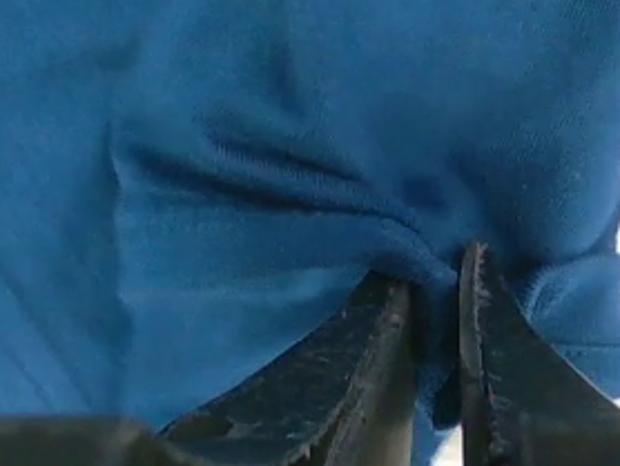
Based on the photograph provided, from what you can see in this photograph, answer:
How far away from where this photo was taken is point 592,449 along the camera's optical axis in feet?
0.11

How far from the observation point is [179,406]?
0.613 feet

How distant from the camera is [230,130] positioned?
0.520 ft

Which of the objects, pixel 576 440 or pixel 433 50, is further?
pixel 433 50

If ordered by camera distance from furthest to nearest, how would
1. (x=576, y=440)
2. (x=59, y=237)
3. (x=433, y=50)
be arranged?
(x=59, y=237)
(x=433, y=50)
(x=576, y=440)

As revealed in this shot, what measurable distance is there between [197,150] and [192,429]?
3.52 inches

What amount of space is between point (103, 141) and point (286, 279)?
1.65 inches

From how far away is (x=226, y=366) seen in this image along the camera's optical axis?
7.11 inches

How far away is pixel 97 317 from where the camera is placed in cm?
18.4

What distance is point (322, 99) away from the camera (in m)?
0.15

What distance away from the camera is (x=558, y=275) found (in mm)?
173

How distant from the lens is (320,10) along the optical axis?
147 millimetres

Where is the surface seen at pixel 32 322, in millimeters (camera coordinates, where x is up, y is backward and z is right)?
(-17, -184, -53)

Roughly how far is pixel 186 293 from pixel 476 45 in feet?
0.24

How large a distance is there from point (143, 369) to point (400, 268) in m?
0.08

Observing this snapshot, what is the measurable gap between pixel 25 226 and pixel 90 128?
0.02 meters

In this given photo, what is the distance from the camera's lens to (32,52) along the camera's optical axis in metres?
0.16

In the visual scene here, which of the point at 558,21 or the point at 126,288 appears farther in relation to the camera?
the point at 126,288

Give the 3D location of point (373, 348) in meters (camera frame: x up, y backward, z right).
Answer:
(-0.013, -0.098, 0.007)

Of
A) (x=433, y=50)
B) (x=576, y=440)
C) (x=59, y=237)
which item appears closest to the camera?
(x=576, y=440)

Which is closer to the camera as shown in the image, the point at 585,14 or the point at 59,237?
the point at 585,14

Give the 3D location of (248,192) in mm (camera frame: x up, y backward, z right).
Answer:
(8, -165, -11)

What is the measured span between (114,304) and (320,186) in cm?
5.0
